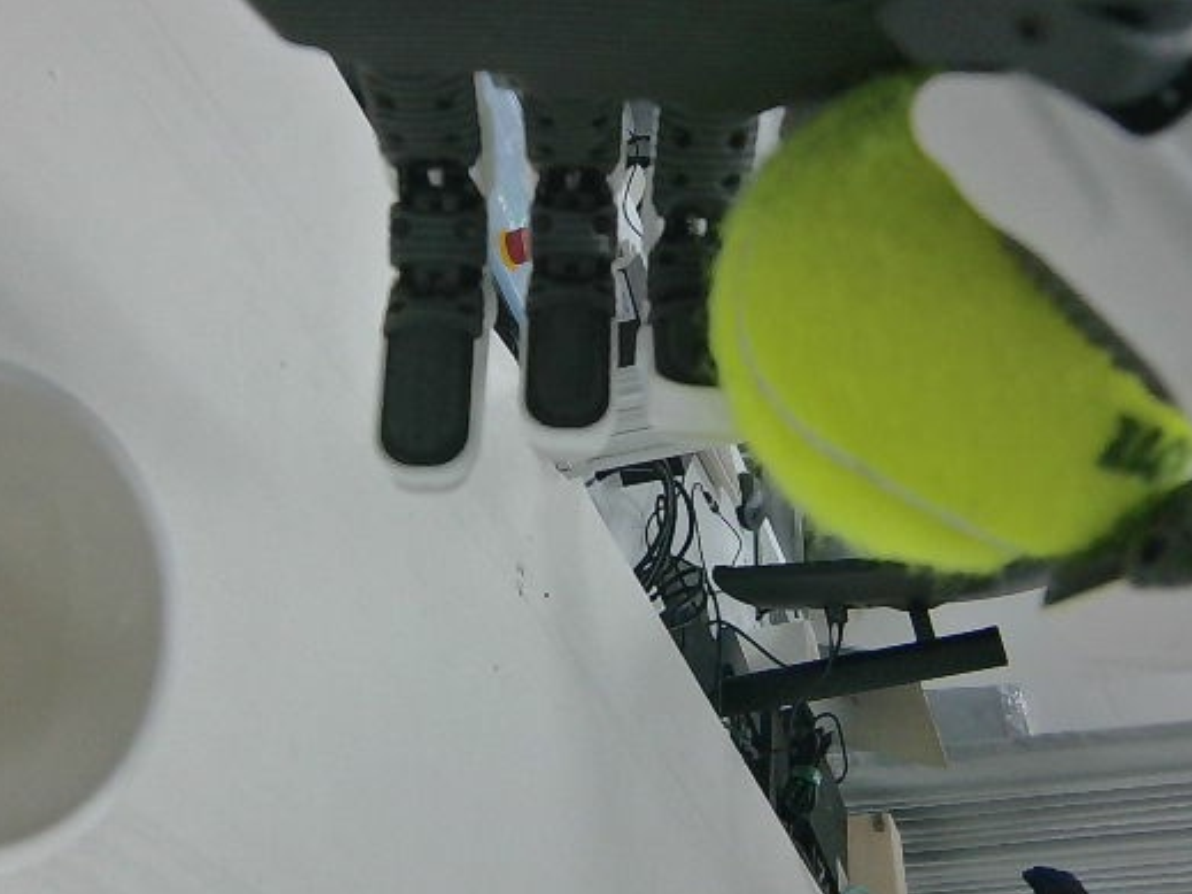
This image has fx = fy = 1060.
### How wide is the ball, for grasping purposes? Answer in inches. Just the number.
2.0

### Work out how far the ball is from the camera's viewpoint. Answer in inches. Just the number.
4.3

